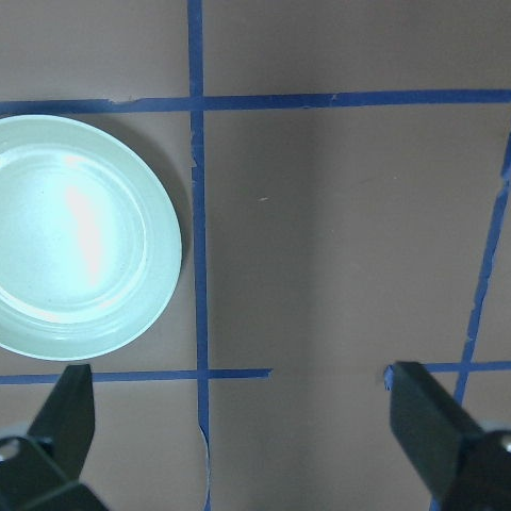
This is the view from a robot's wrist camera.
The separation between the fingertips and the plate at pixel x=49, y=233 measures 27.4 centimetres.
